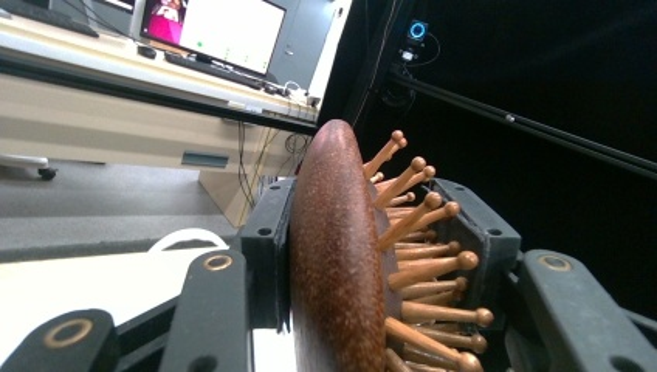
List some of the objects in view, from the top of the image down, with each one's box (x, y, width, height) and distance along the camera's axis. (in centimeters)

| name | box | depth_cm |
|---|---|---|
| computer monitor | [141, 0, 144, 78] | 167.4 |
| white desk | [0, 16, 318, 210] | 112.2 |
| black computer mouse | [138, 45, 19, 14] | 129.8 |
| black keyboard | [164, 53, 99, 37] | 151.0 |
| white desk | [0, 248, 296, 124] | 42.8 |

